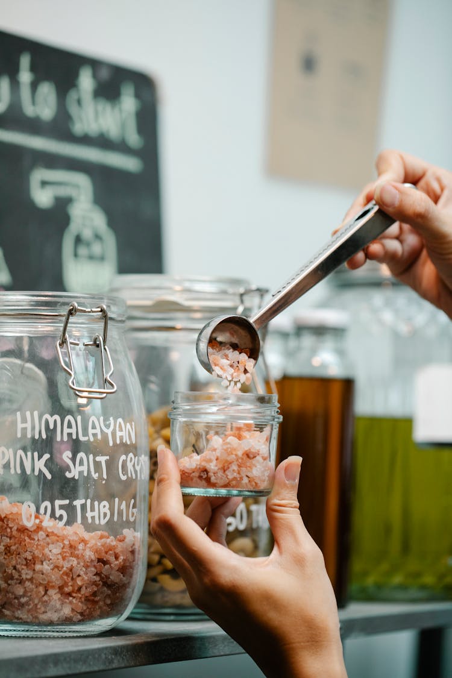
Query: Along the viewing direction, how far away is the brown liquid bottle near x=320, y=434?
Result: About 875 mm from the camera.
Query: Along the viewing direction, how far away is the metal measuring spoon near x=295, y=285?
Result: About 748 mm from the camera.
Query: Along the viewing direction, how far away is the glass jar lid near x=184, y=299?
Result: About 812 mm from the camera.
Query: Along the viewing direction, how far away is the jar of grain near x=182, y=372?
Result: About 811 mm from the camera.
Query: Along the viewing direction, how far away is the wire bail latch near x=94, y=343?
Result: About 715 mm from the camera.
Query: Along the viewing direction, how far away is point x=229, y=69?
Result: About 1096 mm from the camera.
